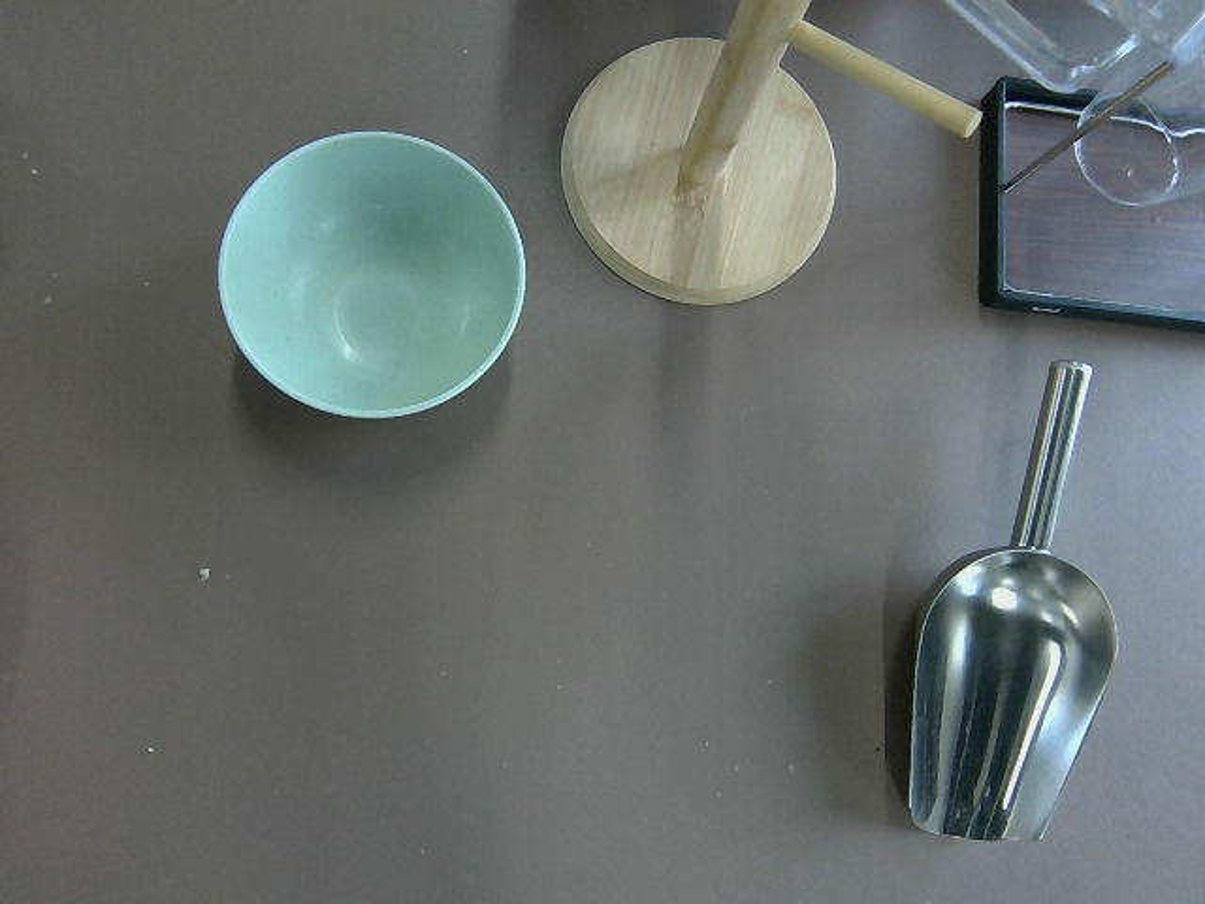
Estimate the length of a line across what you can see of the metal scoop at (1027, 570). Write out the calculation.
True span ~ 23.3 cm
Endpoints: (991, 839), (1056, 363)
Apparent span = sqrt((1056 - 991)**2 + (839 - 363)**2) = 480 px
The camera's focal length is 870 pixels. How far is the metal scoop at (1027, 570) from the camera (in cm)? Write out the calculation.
Distance = focal length * true span / apparent span = 870 * 23.3 / 480 = 42.2 cm
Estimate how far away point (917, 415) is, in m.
0.469
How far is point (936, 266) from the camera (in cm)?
48.5
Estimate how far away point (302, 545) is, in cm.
42.2
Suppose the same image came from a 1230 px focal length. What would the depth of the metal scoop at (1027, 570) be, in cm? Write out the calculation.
Distance = focal length * true span / apparent span = 1230 * 23.3 / 480 = 59.7 cm
